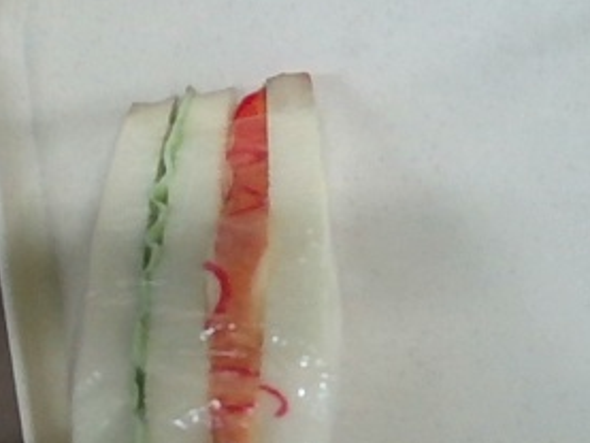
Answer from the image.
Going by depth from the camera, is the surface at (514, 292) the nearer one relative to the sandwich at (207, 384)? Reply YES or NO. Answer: NO
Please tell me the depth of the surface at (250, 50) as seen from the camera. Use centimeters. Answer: about 21 cm
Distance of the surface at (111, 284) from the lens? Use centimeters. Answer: about 17 cm
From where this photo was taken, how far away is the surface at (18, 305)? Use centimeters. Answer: about 21 cm
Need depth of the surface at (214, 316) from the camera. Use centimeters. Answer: about 15 cm
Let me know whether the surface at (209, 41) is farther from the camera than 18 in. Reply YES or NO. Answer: NO
